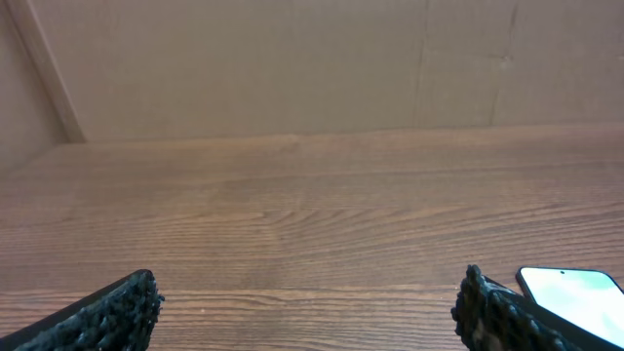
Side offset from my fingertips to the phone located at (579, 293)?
22.7cm to the right
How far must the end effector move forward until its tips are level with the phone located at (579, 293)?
12.5cm
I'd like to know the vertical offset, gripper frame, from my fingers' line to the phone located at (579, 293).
13.4cm down
